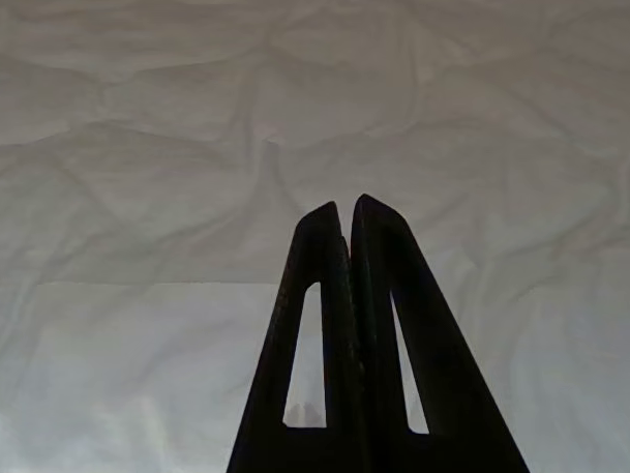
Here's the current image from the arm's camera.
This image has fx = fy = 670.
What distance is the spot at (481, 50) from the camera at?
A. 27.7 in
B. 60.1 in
A
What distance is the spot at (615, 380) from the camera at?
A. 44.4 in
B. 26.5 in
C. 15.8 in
C
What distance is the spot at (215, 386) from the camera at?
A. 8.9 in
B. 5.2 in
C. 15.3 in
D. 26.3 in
C
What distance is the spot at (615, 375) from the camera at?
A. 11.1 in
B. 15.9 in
B
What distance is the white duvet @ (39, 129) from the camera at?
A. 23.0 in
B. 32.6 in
A
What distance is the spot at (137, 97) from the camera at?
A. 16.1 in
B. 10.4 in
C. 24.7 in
C
